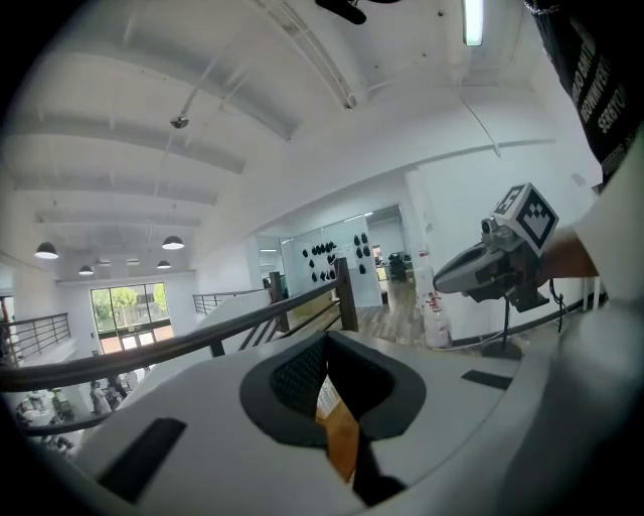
Operator: Report the point-to-point distance between the surface at (421, 218) and the surface at (258, 230). Give it in m. Number only.
Robot: 3.20
Operator: For this image, is the surface at (420, 252) less than 5 m away from the camera? Answer yes or no.
Robot: Yes.
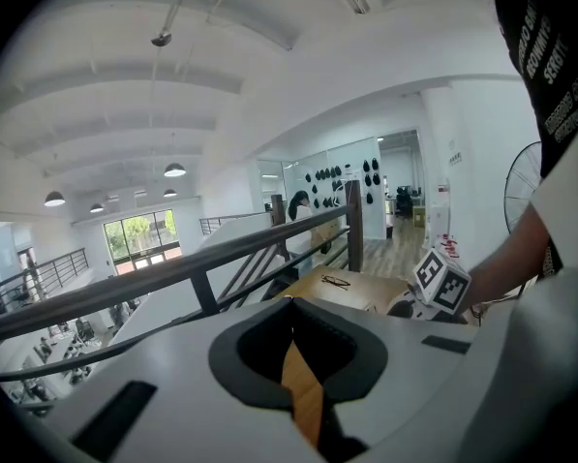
Operator: Report the point-to-point distance between the surface at (221, 274) and the surface at (398, 194). Give it in m. Number only.
Robot: 6.13
Operator: For this image, is the surface at (221, 274) less than 3 m away from the camera? Answer yes or no.
Robot: Yes.
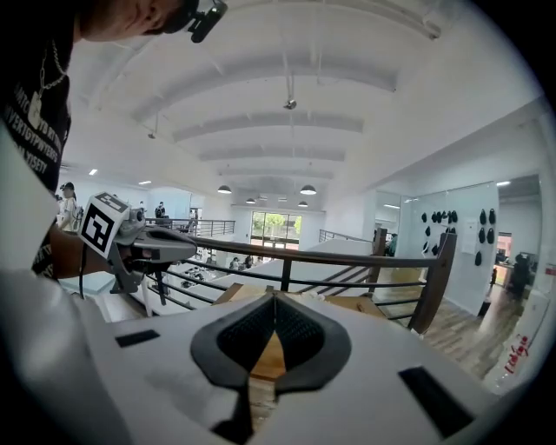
Operator: Report the point-to-point distance between the surface at (354, 257) and the surface at (185, 170). Give it in m. Number only.
Robot: 5.93
Operator: For this image, is the surface at (185, 170) less than 10 m away from the camera? Answer yes or no.
Robot: Yes.
